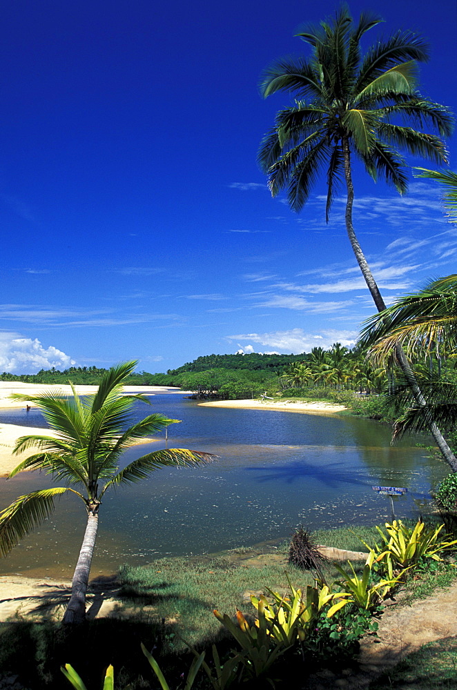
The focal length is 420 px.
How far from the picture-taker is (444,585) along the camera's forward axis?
261 inches

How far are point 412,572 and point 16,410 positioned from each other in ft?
223

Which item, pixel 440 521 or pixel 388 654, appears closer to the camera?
pixel 388 654

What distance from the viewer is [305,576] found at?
876cm

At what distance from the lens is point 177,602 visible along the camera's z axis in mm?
7496

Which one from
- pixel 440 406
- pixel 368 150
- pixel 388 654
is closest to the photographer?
pixel 388 654

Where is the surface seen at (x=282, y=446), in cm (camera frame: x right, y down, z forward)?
(377, 717, 2964)

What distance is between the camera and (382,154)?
1197 centimetres

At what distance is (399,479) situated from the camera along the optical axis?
1877cm

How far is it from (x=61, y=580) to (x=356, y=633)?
7.07 meters

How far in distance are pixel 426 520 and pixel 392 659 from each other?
24.7 ft

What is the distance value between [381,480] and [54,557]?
13.9m

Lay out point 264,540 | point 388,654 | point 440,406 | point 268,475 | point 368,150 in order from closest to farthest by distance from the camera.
point 388,654 → point 440,406 → point 368,150 → point 264,540 → point 268,475

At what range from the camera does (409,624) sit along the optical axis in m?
5.57

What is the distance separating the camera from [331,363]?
71.0 meters

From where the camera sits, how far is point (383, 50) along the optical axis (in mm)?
10938

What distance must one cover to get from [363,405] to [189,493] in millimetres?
33431

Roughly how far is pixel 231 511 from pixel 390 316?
33.1 feet

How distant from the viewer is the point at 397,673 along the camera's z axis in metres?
4.35

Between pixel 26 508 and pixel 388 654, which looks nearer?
pixel 388 654

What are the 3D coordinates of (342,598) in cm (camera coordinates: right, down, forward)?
(164, 364, 604)

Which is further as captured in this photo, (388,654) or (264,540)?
(264,540)

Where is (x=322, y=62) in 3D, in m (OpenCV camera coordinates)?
(2.55, -7.71, 11.48)
